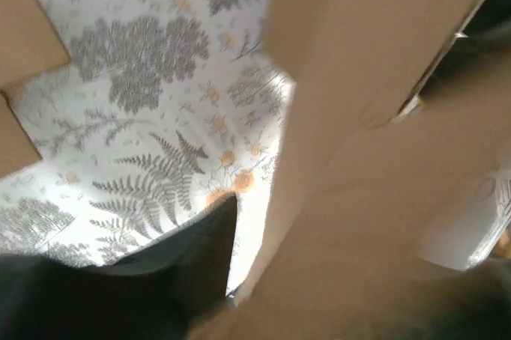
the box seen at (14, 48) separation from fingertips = 25.2 cm.
